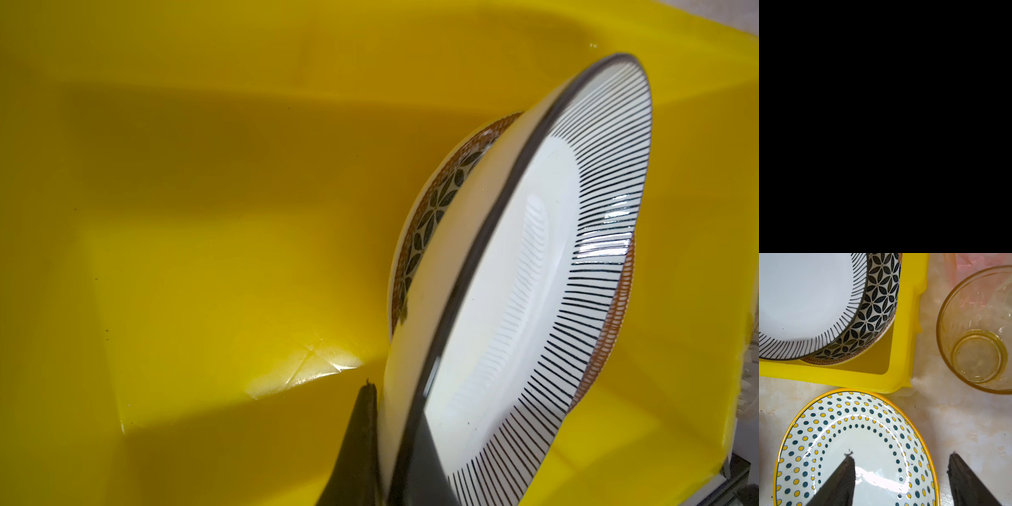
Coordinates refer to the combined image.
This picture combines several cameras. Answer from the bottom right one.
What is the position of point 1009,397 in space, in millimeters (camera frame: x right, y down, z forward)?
(138, 18, 166)

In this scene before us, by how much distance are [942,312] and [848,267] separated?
0.500 ft

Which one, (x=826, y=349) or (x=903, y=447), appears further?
(x=826, y=349)

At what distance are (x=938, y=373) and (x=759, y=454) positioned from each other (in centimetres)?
30.9

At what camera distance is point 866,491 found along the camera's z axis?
21.6 centimetres

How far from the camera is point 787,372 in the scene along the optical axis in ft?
0.50

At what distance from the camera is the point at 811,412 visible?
0.724ft

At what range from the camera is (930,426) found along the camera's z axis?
0.19 m

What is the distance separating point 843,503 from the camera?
0.272ft

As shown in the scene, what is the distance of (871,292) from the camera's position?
0.762 ft

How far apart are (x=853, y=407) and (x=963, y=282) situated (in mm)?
177

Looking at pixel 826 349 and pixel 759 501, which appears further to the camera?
pixel 759 501

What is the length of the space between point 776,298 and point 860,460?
231mm

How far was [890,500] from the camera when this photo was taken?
0.20m

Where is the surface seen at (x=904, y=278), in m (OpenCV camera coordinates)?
(0.015, -0.074, 0.121)

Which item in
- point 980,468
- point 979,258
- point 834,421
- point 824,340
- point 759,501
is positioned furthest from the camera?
point 759,501

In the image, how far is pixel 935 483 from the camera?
0.505 feet
